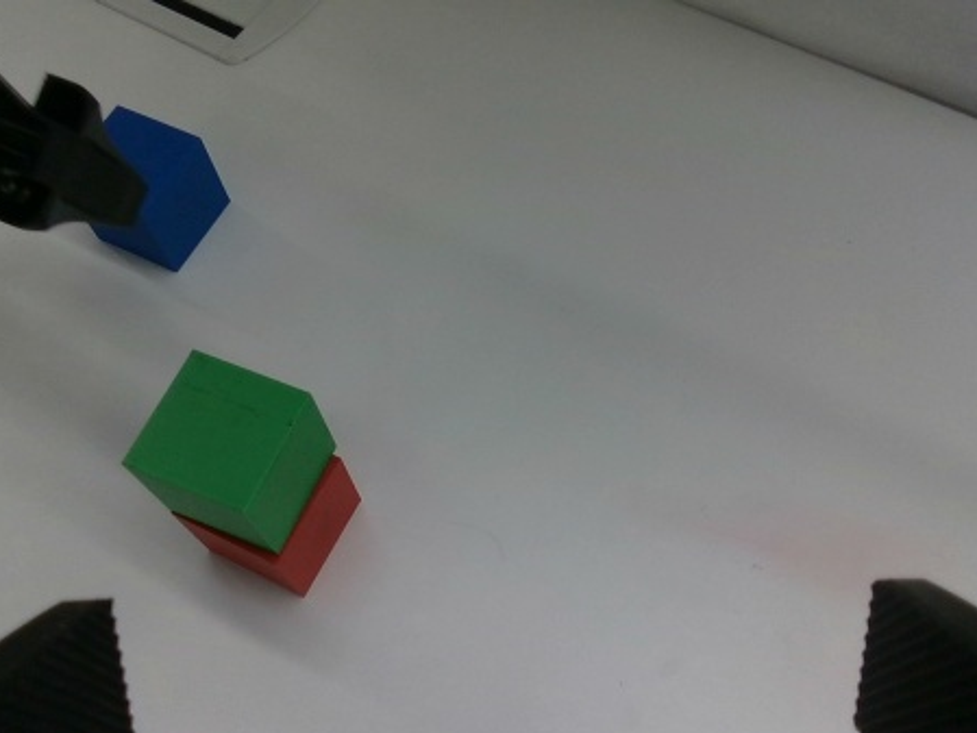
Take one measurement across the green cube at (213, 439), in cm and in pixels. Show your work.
Physical size ≈ 6.3 cm
Edges: (156, 410), (311, 488)
Size in pixels = √((311 − 156)² + (488 − 410)²) = 174 px
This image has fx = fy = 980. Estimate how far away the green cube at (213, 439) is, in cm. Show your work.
Distance = focal length × physical size ÷ size in pixels = 980 × 6.3 ÷ 174 = 35.5 cm
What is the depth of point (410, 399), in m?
0.45
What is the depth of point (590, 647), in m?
0.40
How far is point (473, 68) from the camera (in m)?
0.54
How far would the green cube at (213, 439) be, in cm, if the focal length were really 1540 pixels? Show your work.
Distance = focal length × physical size ÷ size in pixels = 1540 × 6.3 ÷ 174 = 55.8 cm
